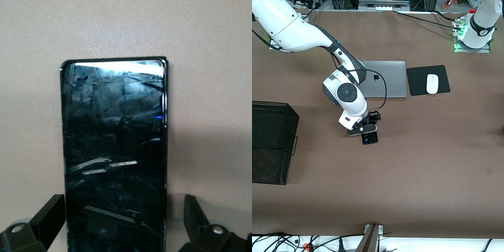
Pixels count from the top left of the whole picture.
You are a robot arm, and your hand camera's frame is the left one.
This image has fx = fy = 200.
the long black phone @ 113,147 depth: 13.7 cm.
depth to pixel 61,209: 14.5 cm.
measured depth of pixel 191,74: 13.1 cm.
